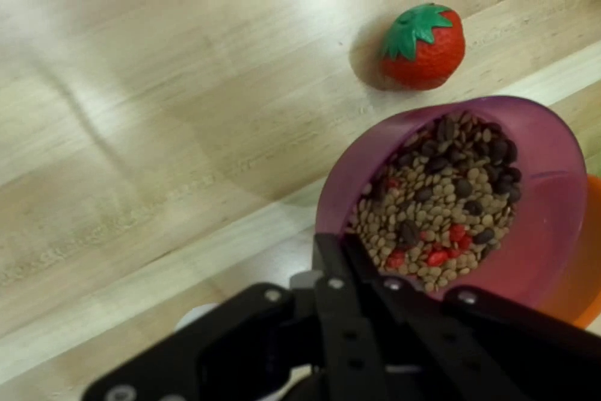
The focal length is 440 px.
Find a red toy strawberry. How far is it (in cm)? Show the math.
Location: (440, 58)
Endpoints: (380, 47), (465, 47)
Size in pixels = 465 - 380 = 85 px
Actual size ≈ 4.4 cm
Depth = focal length · actual size / size in pixels = 440 · 4.4 / 85 = 22.8 cm
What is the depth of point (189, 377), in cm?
8.9
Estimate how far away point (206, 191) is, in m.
0.268
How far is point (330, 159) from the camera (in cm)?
28.1
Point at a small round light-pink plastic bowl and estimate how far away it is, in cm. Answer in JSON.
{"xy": [545, 211], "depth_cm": 20.9}
